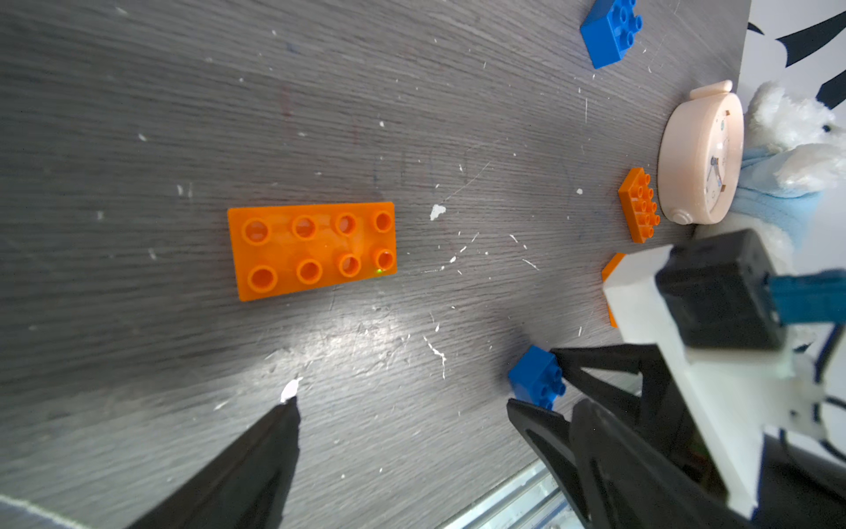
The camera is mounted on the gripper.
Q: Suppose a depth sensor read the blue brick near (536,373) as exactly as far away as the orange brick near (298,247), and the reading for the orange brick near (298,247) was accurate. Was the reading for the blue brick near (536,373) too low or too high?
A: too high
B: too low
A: B
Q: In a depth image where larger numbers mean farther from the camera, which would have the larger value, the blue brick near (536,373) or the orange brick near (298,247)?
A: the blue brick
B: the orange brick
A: A
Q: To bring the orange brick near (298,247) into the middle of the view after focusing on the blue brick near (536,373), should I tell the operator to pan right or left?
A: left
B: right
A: A
